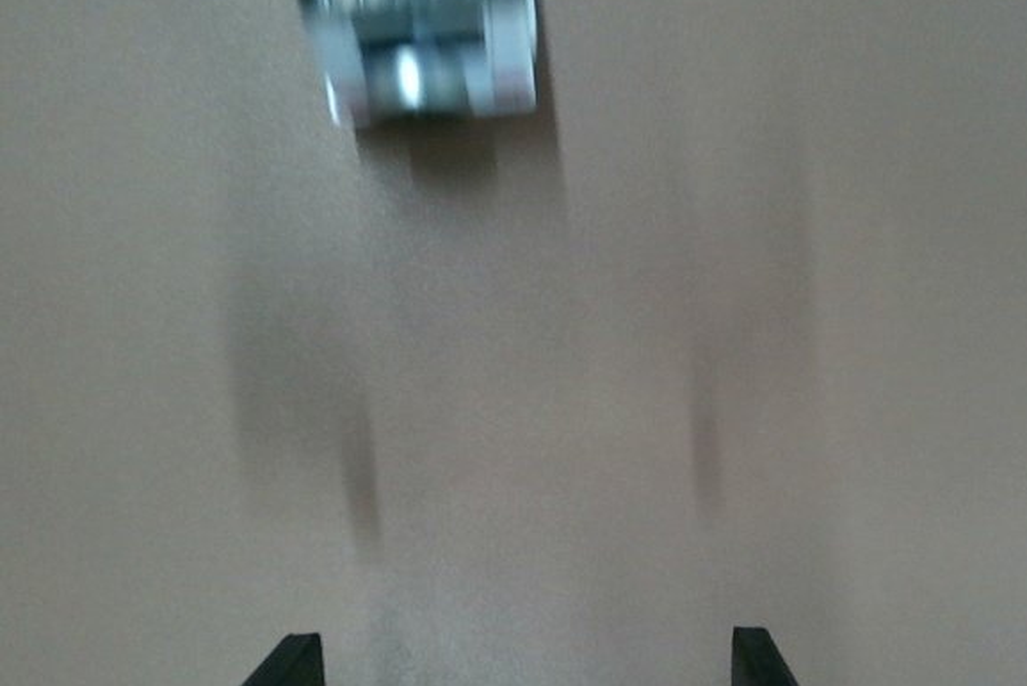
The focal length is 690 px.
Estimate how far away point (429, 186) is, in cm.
18.0
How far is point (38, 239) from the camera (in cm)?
16.9
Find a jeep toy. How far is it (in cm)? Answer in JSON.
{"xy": [428, 38], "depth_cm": 14.7}
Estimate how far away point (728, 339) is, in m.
0.193
